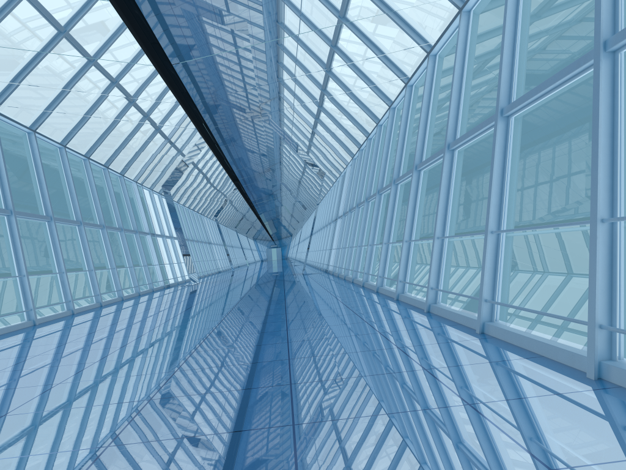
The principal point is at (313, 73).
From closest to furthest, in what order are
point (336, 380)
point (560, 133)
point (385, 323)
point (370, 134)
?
point (336, 380), point (385, 323), point (370, 134), point (560, 133)

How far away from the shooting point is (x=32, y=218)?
11.8m

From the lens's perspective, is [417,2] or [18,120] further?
[18,120]

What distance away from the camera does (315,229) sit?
23150 mm

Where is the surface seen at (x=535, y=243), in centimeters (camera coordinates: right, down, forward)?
(1267, 966, 2950)

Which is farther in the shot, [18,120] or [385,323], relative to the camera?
[18,120]

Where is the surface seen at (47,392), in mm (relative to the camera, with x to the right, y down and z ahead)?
(-2173, 2607, 4234)

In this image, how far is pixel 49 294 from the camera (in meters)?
27.5

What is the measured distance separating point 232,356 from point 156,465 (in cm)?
275

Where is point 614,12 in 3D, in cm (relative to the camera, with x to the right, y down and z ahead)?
(241, -49, 414)

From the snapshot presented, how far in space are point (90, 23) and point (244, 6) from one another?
5.94ft

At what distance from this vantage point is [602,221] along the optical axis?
3582 millimetres

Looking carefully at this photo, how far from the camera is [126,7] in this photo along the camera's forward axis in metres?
5.88

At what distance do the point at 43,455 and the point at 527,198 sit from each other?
104ft

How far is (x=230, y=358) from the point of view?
497 centimetres

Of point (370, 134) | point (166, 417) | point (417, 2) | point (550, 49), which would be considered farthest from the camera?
point (550, 49)

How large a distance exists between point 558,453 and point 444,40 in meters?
7.96

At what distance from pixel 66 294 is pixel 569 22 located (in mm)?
41613

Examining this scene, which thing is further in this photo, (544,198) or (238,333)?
(544,198)

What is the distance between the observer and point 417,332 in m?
5.49

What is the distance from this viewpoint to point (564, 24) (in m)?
42.3

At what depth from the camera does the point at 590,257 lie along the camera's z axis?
354 centimetres

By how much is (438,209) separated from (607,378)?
4284mm
